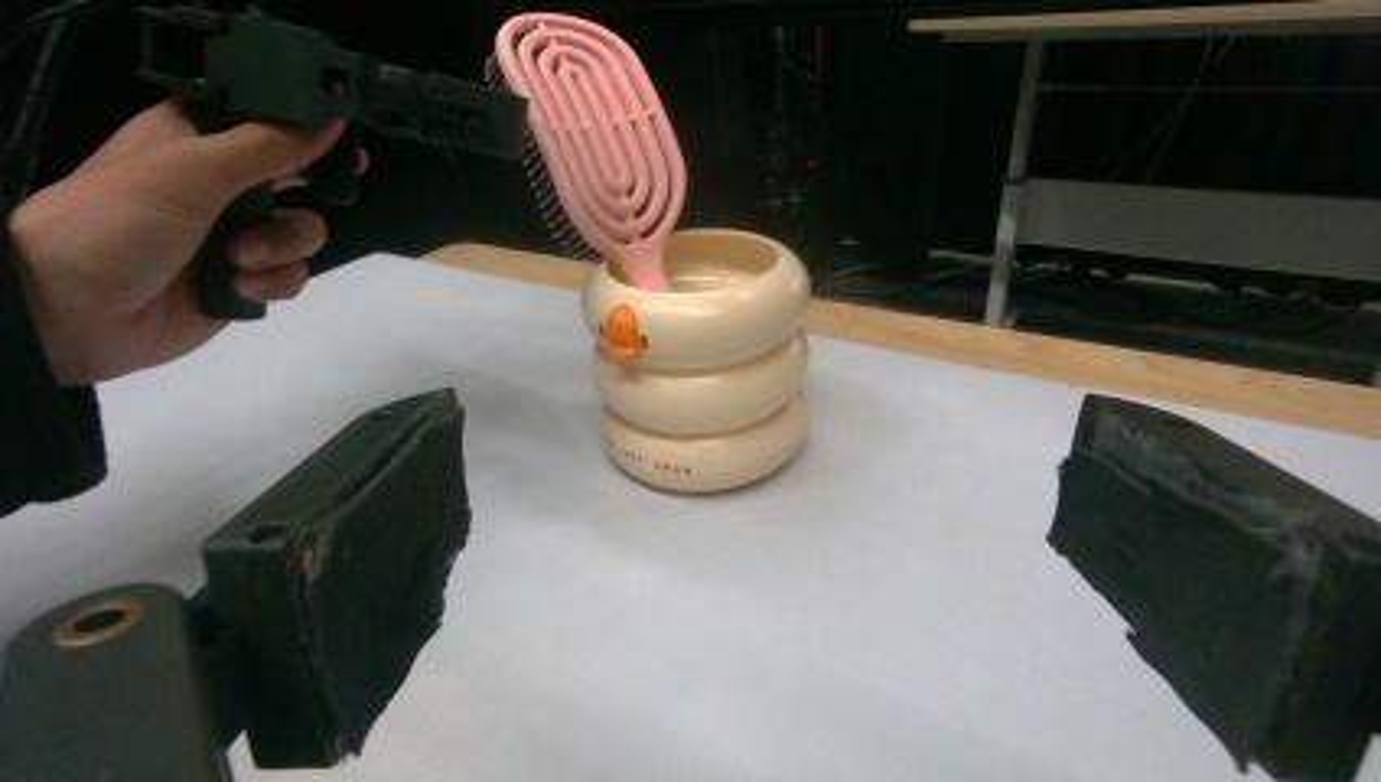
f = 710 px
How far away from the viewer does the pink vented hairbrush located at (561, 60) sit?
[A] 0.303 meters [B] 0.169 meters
A

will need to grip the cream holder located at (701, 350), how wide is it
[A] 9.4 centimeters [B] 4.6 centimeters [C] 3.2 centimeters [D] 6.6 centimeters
A

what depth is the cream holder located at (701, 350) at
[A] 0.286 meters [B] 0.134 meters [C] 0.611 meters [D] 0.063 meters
A

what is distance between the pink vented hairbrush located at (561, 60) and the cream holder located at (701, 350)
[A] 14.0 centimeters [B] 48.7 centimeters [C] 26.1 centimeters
A

